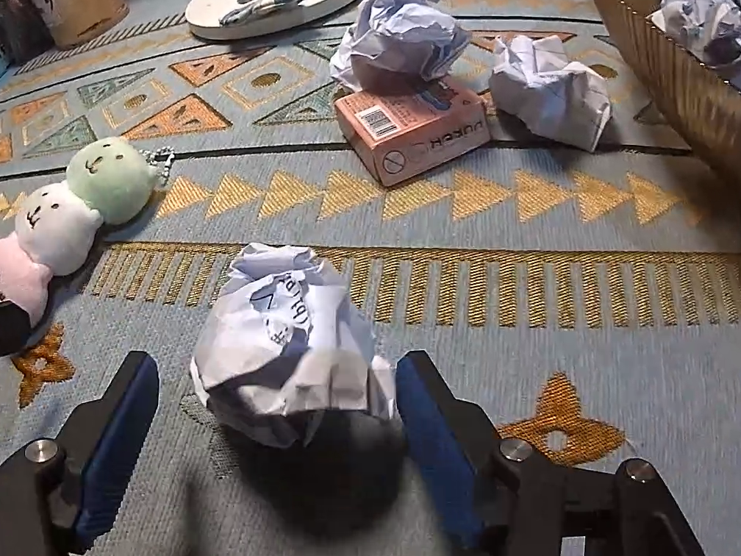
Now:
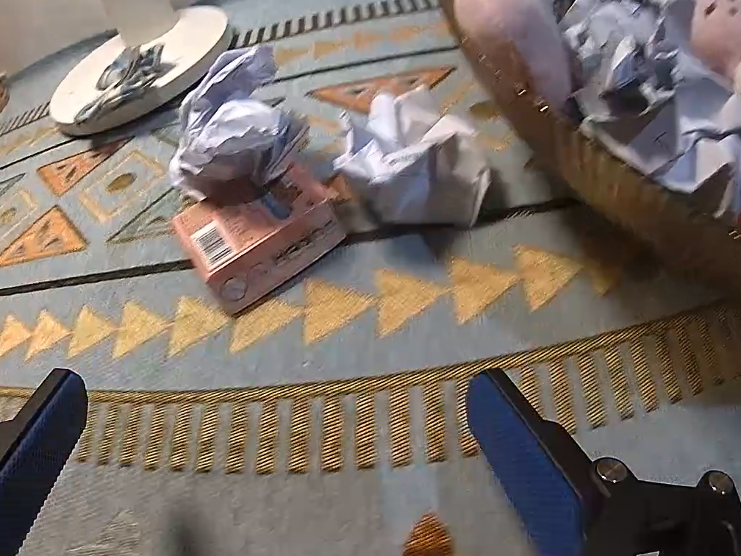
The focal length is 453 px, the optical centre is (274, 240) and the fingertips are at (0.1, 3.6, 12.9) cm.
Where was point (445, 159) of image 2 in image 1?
[578, 87]
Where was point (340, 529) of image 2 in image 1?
[481, 379]
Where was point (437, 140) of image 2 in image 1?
[574, 71]
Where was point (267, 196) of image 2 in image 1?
[425, 93]
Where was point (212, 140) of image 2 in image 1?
[398, 28]
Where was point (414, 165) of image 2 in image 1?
[556, 84]
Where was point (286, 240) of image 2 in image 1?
[444, 128]
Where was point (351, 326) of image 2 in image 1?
[494, 210]
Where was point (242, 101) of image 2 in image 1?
[422, 5]
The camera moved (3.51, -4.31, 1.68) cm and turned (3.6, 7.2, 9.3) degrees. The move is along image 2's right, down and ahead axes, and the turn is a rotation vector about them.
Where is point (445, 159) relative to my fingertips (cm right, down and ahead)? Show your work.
In image 1: (578, 87)
Lens distortion: too large to triangulate
Estimated depth ≈ 15.0 cm
Right of the camera ≈ 6.0 cm
Down from the camera ≈ -2.9 cm
Offset = (right, down, depth) - fingertips = (6.0, -2.9, 15.0) - (0.1, 3.6, 12.9) = (5.9, -6.5, 2.1) cm
Would the fingertips close on that exact spot? no
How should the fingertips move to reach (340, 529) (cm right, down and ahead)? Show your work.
In image 1: (481, 379)
Lens distortion: too large to triangulate
Estimated depth ≈ 11.1 cm
Right of the camera ≈ 1.9 cm
Down from the camera ≈ 8.3 cm
Offset = (right, down, depth) - fingertips = (1.9, 8.3, 11.1) - (0.1, 3.6, 12.9) = (1.8, 4.7, -1.8) cm
Would the fingertips close on that exact spot? no
